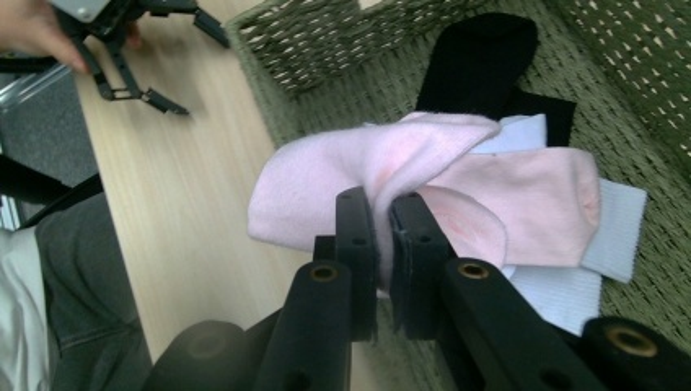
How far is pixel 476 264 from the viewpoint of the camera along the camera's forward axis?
0.074m

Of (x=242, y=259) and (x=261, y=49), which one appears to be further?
(x=242, y=259)

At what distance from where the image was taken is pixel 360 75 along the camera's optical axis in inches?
12.61

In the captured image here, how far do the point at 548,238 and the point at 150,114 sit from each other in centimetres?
37.7

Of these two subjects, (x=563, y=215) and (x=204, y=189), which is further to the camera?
(x=204, y=189)

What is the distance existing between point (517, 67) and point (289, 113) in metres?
0.183

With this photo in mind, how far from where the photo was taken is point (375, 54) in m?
0.316

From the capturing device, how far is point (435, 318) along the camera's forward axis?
81mm

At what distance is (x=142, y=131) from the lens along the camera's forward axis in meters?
0.361

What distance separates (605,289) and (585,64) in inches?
7.01

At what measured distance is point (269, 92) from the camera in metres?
0.235

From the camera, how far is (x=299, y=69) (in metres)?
0.289

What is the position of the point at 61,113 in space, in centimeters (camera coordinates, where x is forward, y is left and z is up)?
(123.5, 99.7, 28.8)

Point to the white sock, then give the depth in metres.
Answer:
[615, 220], 0.250 metres

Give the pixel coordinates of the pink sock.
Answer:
(455, 184)

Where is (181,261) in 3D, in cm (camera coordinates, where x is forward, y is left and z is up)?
(32.5, 15.0, -6.1)

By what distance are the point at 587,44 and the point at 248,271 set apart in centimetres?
34.3

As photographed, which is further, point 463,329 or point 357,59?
point 357,59

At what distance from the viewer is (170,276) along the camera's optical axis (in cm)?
32.4
